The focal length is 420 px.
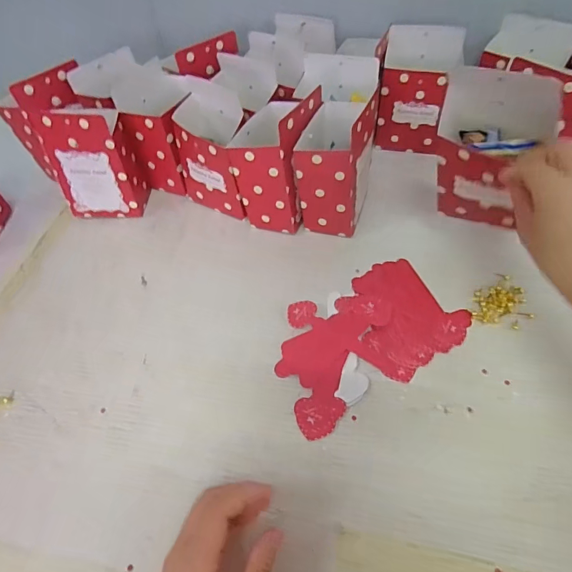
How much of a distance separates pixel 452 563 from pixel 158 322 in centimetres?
35.4

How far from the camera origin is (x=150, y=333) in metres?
0.469

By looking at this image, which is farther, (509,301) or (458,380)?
(509,301)

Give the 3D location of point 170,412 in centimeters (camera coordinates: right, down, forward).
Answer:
(-11.2, 12.3, 41.1)

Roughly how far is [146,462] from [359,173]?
0.368m

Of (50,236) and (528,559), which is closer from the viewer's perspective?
(528,559)

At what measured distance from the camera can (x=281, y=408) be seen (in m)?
0.400

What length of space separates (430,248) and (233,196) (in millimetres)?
249

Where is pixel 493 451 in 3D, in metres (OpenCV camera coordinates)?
(0.180, 0.143, 0.367)

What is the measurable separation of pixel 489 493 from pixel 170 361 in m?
0.317

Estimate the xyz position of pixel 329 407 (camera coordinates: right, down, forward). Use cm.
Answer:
(4.1, 11.3, 39.5)

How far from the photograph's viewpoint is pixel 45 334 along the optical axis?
1.559ft

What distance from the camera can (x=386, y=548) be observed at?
323 mm

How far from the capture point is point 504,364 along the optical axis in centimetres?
40.9

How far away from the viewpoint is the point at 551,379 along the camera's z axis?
397 millimetres

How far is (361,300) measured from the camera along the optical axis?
0.463 meters

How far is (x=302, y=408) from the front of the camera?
1.300 feet

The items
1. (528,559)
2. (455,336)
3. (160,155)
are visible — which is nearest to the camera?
(528,559)

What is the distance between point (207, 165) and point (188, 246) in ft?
0.346

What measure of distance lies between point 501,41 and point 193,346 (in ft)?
1.842

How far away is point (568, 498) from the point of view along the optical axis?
33.9cm

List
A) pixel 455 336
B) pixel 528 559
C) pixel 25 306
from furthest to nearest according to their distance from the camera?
pixel 25 306
pixel 455 336
pixel 528 559

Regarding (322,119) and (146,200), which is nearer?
(322,119)
